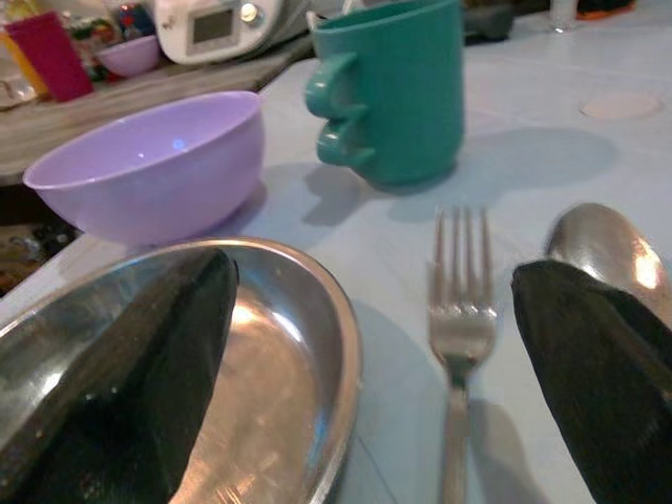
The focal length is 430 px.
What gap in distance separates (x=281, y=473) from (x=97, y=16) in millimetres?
1282

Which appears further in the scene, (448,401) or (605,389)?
(448,401)

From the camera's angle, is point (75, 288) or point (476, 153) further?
point (476, 153)

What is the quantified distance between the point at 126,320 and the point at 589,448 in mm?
80

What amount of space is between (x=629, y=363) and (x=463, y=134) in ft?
0.624

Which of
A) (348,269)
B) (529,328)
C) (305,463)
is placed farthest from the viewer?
(348,269)

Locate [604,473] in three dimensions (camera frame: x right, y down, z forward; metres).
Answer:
(0.043, 0.036, 0.068)

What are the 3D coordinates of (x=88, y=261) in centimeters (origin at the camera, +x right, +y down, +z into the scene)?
(-15.7, 1.0, 26.8)

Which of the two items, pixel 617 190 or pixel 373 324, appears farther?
pixel 617 190

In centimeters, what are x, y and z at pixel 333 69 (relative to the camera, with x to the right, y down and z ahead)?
(-0.1, -8.0, 19.2)

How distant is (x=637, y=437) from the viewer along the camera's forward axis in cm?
6.1

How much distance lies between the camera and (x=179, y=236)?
0.239 metres

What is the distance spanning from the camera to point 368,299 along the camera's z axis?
0.177 m

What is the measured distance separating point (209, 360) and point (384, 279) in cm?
11.3

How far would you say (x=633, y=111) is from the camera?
270 millimetres

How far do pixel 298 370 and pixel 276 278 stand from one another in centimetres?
3.6

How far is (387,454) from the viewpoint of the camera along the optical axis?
12.3 cm

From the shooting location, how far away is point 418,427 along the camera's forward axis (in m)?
0.128

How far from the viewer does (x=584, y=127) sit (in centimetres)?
26.7

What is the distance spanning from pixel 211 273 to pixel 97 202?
0.151 meters

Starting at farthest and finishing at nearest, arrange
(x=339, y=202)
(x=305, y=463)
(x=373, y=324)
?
(x=339, y=202) → (x=373, y=324) → (x=305, y=463)

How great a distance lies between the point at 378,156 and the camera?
22.3 centimetres

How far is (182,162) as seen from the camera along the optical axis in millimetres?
199
